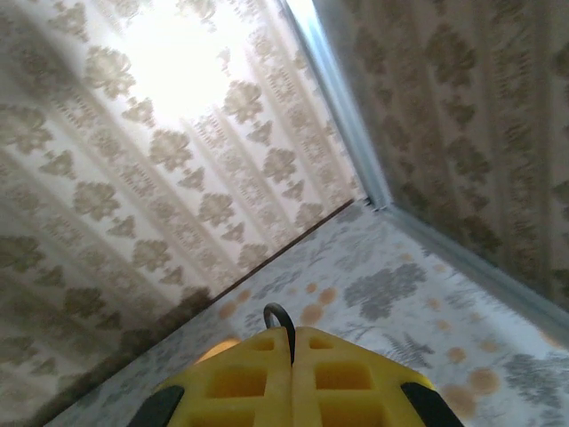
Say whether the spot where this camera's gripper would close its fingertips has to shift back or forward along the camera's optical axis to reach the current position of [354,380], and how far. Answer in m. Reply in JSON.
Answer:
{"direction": "back", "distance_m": 0.021}

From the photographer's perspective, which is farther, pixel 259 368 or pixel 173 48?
pixel 173 48

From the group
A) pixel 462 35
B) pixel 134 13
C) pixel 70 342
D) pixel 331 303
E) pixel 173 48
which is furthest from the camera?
pixel 70 342

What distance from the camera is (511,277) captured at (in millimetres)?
501

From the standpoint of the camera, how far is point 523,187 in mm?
370

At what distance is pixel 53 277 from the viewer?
22.28 inches

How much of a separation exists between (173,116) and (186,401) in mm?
534

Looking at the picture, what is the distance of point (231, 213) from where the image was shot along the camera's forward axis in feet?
2.113

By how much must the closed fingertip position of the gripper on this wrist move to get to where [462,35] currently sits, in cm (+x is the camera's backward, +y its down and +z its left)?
(-22.4, -20.0, -16.1)

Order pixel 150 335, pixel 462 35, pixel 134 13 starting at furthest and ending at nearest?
pixel 150 335 > pixel 134 13 > pixel 462 35

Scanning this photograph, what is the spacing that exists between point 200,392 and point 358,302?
509 mm

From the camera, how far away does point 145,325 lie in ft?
2.200

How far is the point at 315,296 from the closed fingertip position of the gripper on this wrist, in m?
0.509

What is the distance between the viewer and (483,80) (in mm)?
329

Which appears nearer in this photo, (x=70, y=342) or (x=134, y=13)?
(x=134, y=13)

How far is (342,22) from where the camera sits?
0.476m

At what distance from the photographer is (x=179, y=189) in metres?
0.587

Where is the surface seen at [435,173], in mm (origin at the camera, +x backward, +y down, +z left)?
(-513, -60, -220)

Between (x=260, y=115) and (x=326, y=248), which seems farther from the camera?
(x=326, y=248)

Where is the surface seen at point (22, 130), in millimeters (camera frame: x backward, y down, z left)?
(-468, -113, 360)

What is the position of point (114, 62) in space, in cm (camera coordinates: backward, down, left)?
(-47.6, -20.8, 23.9)

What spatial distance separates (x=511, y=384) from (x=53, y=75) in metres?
0.674

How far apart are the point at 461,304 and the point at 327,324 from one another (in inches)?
7.64

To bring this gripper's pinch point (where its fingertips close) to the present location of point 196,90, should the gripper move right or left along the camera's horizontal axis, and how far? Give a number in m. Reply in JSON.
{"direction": "left", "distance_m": 0.140}

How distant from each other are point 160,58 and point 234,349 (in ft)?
1.694

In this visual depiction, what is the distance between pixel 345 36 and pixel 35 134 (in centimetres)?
45.7

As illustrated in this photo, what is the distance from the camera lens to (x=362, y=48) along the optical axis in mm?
477
